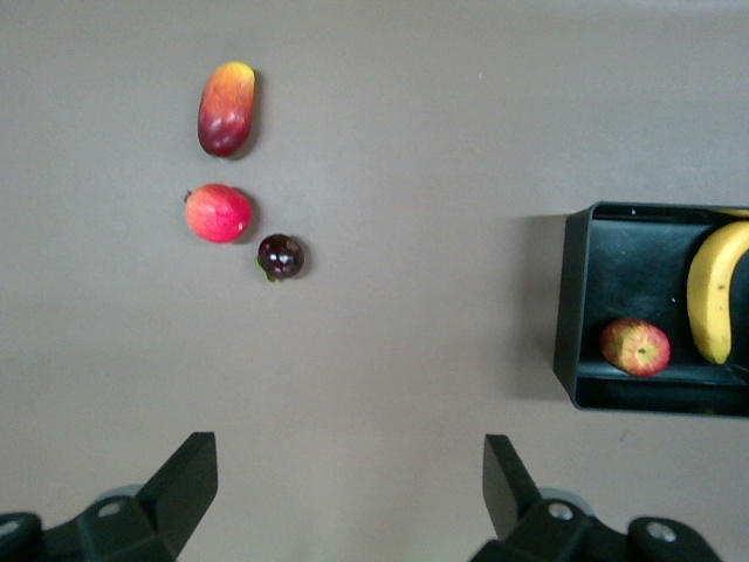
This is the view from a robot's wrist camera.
**Question:** From the jaws, how far left or right is the small dark fruit at [279, 252]? Report lengths in centimetres.
**Answer:** left: 11.7

**Question:** How big a vertical shift, in the gripper's frame, aims the gripper at the small dark fruit at [279, 252]? Report lengths in centimetres.
**Answer:** up: 6.8

